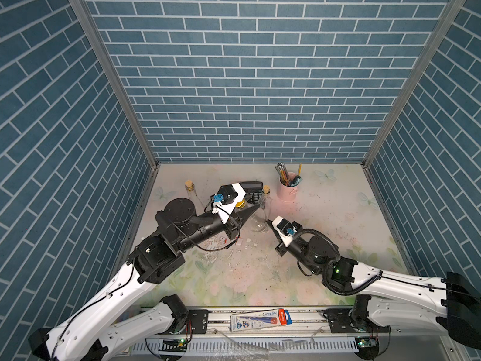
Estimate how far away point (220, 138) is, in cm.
114.4
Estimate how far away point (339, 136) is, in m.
1.136
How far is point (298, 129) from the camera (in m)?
1.103
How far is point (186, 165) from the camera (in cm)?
122.9
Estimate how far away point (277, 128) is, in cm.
110.6
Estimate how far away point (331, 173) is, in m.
1.205
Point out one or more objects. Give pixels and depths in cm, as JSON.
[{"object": "pens in bucket", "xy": [280, 167], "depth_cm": 97.0}]
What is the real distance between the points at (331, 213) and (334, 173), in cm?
26.5
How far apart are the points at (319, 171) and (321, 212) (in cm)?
26.5
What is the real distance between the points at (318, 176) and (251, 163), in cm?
37.2
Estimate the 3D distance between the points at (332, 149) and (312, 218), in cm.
42.2
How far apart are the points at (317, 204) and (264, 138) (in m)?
0.421
